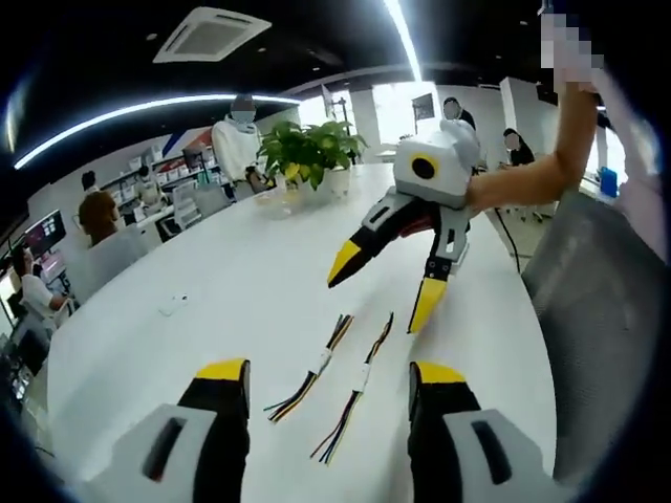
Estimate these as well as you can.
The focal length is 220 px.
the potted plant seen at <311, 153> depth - 63.8 cm
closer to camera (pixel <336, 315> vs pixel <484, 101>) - pixel <336, 315>
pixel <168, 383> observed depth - 19.2 cm
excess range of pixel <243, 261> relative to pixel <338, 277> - 25.2 cm
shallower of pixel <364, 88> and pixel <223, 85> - pixel <223, 85>
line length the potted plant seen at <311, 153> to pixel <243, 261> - 40.3 cm
